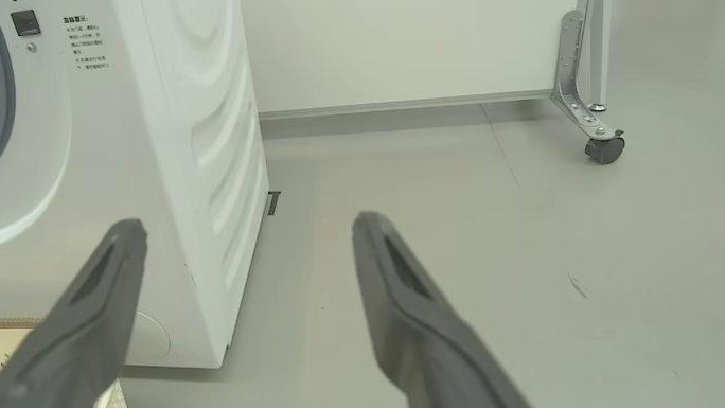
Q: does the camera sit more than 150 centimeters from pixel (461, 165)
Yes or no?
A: No
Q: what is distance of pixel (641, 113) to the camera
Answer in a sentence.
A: The camera depth at pixel (641, 113) is 119.9 centimeters.
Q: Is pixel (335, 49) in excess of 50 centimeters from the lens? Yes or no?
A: Yes
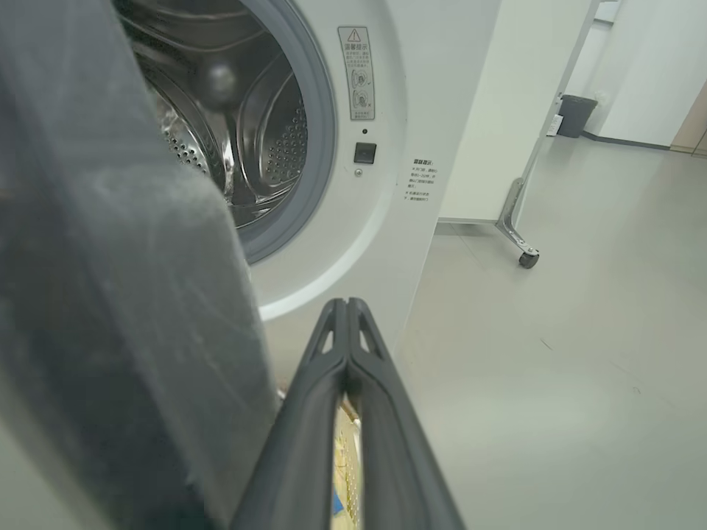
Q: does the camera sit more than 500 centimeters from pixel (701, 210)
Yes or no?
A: No
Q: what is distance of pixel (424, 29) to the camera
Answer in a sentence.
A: The camera depth at pixel (424, 29) is 30.3 centimeters.
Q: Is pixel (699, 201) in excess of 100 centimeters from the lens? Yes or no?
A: Yes
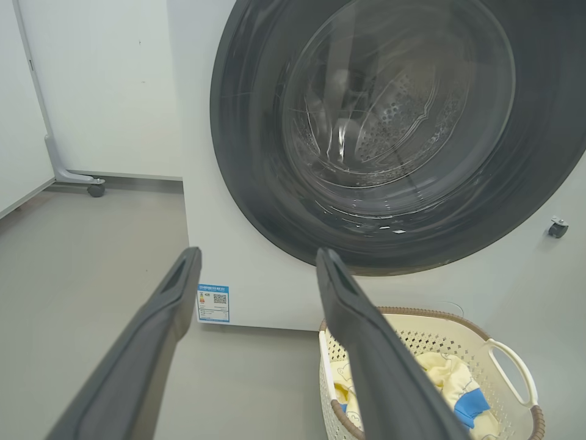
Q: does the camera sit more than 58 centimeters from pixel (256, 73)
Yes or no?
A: No
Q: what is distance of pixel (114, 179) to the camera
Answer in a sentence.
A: The camera depth at pixel (114, 179) is 115.1 centimeters.
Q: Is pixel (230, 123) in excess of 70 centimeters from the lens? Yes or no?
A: No
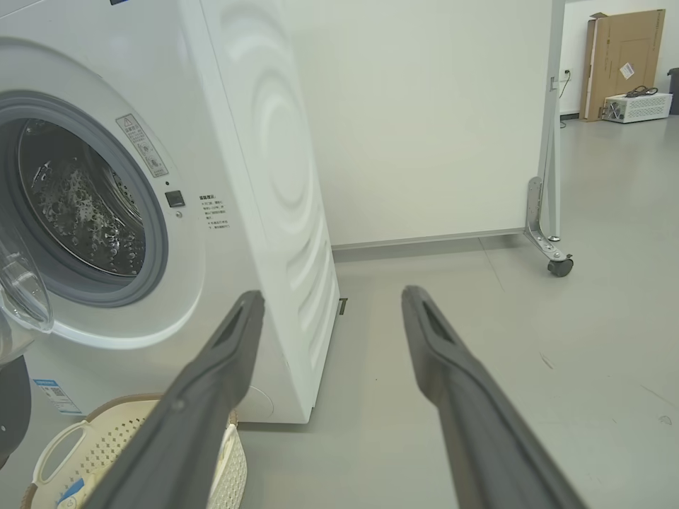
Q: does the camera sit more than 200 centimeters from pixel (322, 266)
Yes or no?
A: No
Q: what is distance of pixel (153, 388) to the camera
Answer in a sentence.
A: The camera depth at pixel (153, 388) is 65.4 centimeters.
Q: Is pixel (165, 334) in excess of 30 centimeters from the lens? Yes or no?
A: Yes
